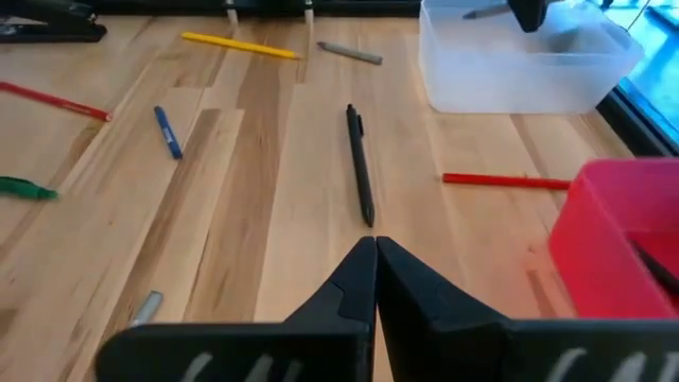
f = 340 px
Query: How far is it from the spot at pixel (504, 70) over to the spot at pixel (6, 335) in metres? Digits only.
Result: 0.404
Query: What is the depth value of the spot at pixel (6, 335) in metres? Digits only.
Result: 0.200
Query: How far off is the spot at pixel (92, 49) from the spot at pixel (250, 56) in metres? Digits only.
Result: 0.197
Query: How far would I have to move to get from the spot at pixel (368, 83) to the spot at pixel (239, 218) in a straight line in metres? Digits only.
Result: 0.210
